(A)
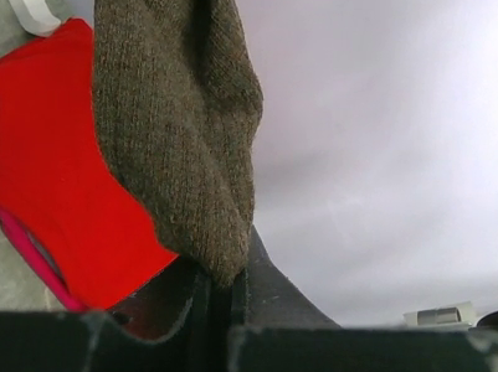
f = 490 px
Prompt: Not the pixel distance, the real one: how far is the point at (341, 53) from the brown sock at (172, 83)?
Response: As the crow flies, the point at (341, 53) to the brown sock at (172, 83) is 47.2 cm.

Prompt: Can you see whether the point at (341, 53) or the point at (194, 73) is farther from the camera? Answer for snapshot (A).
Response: Of the pair the point at (341, 53) and the point at (194, 73), the one farther out is the point at (341, 53).

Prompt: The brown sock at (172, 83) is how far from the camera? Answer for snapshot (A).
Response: The camera sees the brown sock at (172, 83) at a depth of 11.0 cm.

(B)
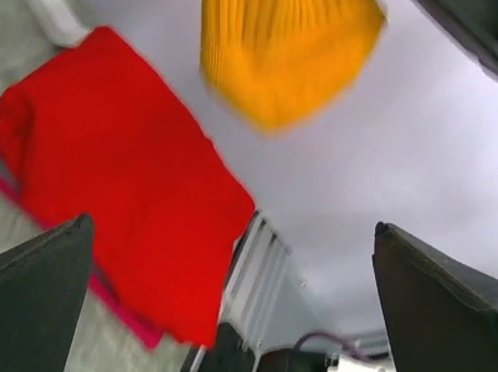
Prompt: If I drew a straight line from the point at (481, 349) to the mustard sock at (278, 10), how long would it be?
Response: From the point at (481, 349) to the mustard sock at (278, 10) it is 11.2 cm.

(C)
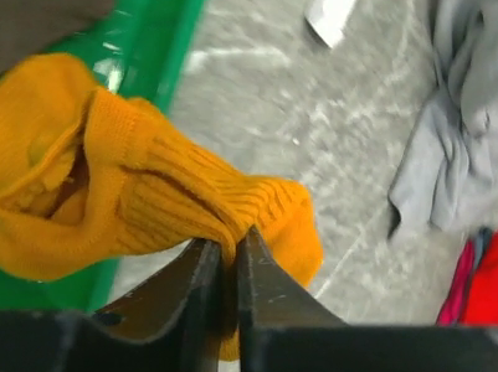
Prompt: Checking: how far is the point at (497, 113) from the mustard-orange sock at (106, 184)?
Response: From the point at (497, 113) to the mustard-orange sock at (106, 184) it is 47.9 cm.

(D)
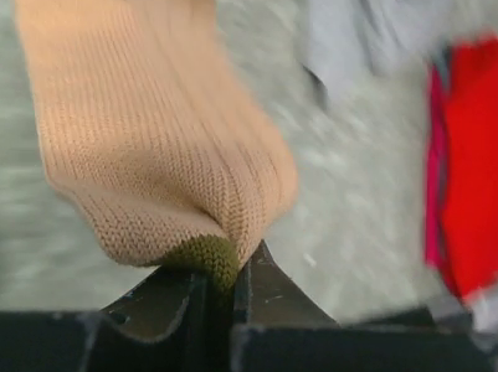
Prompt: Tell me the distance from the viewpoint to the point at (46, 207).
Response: Measured from the camera, the point at (46, 207) is 35.0 cm away.

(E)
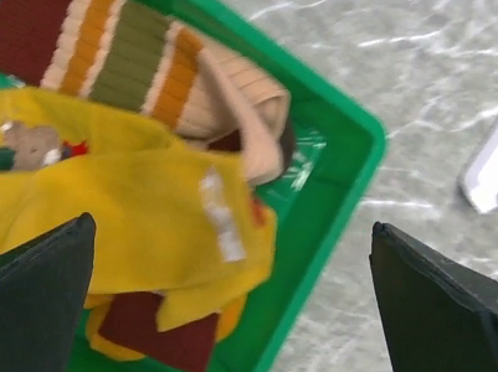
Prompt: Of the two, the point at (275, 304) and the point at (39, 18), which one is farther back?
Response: When the point at (275, 304) and the point at (39, 18) are compared by camera distance, the farther is the point at (275, 304).

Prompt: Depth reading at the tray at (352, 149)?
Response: Relative to the camera, the tray at (352, 149) sits at a depth of 34.3 cm.

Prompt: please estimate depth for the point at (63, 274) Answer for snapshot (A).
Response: The point at (63, 274) lies at roughly 44.0 cm from the camera.

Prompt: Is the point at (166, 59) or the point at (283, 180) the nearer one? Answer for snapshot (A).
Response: Comparing how far the point at (166, 59) and the point at (283, 180) are from the camera, the nearer is the point at (166, 59).

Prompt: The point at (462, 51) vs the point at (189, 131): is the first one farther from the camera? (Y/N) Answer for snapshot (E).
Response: Y

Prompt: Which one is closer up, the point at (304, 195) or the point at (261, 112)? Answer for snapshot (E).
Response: From the camera's viewpoint, the closer of the point at (304, 195) and the point at (261, 112) is the point at (261, 112).

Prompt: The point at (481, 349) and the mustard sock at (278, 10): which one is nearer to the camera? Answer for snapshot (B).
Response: For the point at (481, 349) versus the mustard sock at (278, 10), closer to the camera is the point at (481, 349).

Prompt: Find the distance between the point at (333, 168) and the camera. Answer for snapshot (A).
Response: The depth of the point at (333, 168) is 64.1 cm.

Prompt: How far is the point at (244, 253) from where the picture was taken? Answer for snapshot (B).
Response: The range from the camera to the point at (244, 253) is 65.7 cm.

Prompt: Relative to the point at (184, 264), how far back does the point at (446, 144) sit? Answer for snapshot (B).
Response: Seen from the camera, the point at (446, 144) lies further off than the point at (184, 264) by about 8.5 cm.

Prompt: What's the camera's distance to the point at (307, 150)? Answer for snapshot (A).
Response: Along the camera's viewing axis, the point at (307, 150) is 63.4 cm out.

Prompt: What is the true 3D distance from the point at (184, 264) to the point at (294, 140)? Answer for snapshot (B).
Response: The actual distance between the point at (184, 264) and the point at (294, 140) is close to 22.8 cm.

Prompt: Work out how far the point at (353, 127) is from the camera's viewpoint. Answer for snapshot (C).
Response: From where the picture was taken, the point at (353, 127) is about 47.6 cm away.

